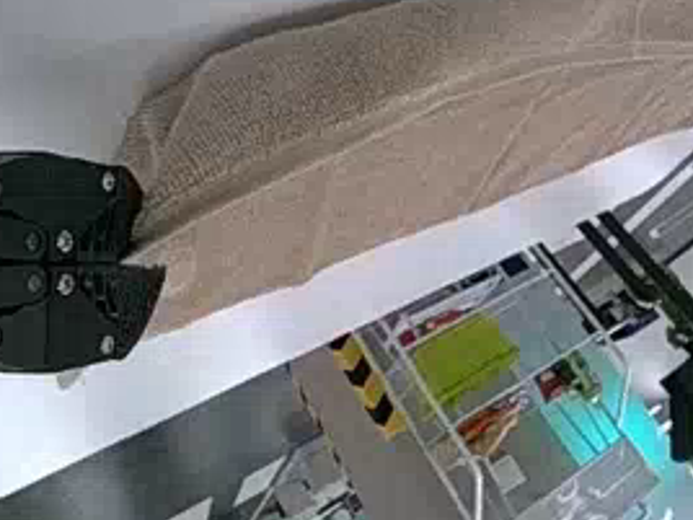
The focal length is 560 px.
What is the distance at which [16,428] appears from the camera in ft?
1.41

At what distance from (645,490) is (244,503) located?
695.8 cm

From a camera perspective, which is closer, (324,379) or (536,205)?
(536,205)

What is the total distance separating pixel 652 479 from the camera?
77.93 inches

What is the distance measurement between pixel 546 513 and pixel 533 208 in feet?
5.01

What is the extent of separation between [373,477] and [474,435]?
1106 millimetres

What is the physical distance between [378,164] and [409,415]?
1.65 meters

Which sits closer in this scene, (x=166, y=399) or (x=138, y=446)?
(x=166, y=399)

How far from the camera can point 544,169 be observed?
557mm

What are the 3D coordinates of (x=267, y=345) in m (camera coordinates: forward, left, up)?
(0.576, 0.081, -0.087)

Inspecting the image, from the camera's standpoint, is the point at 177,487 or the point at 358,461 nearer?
the point at 358,461

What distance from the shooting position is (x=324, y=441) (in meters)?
6.86

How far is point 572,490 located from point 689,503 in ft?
3.60

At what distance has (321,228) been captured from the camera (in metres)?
0.42

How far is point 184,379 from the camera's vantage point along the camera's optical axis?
0.53 meters

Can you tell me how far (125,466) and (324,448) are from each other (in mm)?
3704

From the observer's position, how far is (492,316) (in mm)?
2206

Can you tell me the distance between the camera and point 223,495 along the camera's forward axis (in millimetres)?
6515

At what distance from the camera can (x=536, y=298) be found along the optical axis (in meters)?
2.38

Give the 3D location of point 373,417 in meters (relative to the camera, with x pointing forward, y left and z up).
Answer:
(2.407, -0.117, -0.677)

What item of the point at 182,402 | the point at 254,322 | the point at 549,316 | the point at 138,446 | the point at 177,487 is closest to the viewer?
the point at 254,322

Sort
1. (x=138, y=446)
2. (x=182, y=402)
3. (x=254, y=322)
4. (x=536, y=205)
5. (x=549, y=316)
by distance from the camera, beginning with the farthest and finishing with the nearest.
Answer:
1. (x=138, y=446)
2. (x=549, y=316)
3. (x=536, y=205)
4. (x=182, y=402)
5. (x=254, y=322)

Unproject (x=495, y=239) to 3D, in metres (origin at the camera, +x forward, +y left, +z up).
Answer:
(0.703, -0.187, 0.026)
